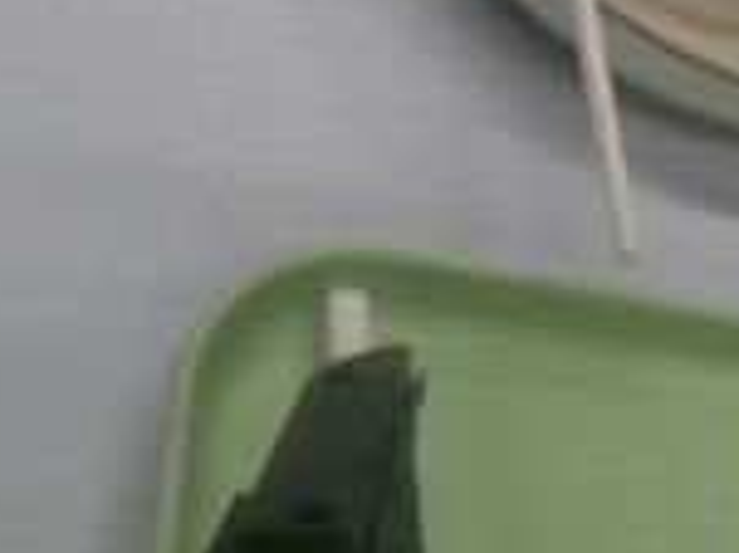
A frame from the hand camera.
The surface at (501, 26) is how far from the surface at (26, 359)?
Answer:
Around 0.142 meters.
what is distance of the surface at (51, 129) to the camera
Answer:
Around 0.199 meters.
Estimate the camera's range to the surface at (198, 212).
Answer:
Around 0.197 meters.
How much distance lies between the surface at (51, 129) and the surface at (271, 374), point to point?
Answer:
Around 0.063 meters.
